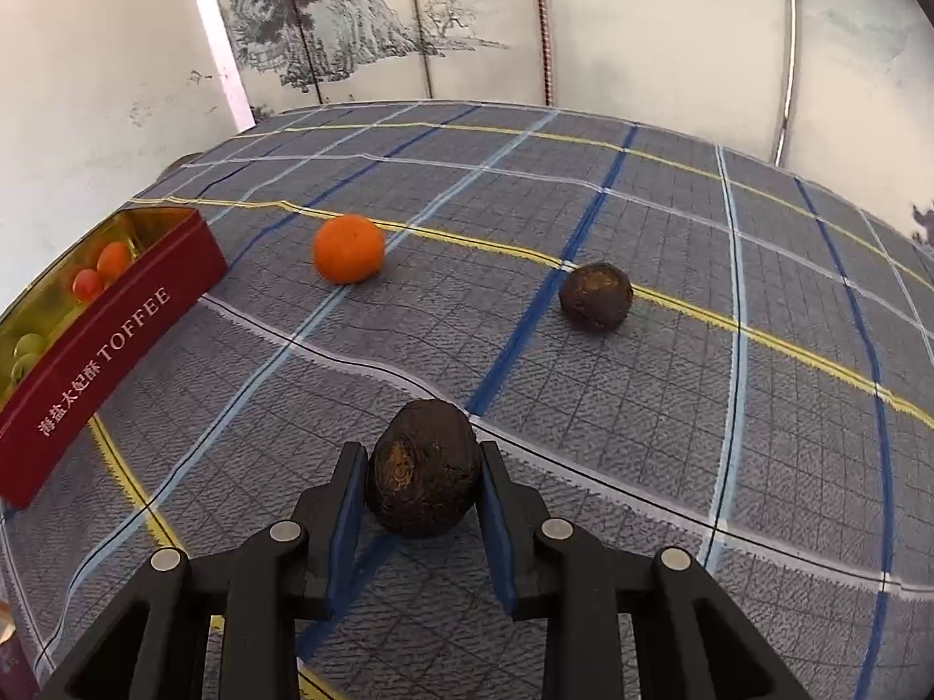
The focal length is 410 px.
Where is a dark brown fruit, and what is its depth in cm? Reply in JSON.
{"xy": [423, 474], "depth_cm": 9.7}
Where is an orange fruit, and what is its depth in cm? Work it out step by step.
Pixel: (350, 243)
Opposite edges: (312, 249), (384, 249)
Size in the image = 384 - 312 = 72 px
True size ≈ 3.9 cm
Distance = focal length × true size / size in the image = 410 × 3.9 / 72 = 22.2 cm
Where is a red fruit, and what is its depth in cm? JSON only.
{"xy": [87, 285], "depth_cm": 25.9}
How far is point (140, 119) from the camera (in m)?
1.191
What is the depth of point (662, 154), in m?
0.308
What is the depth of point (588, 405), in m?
0.147
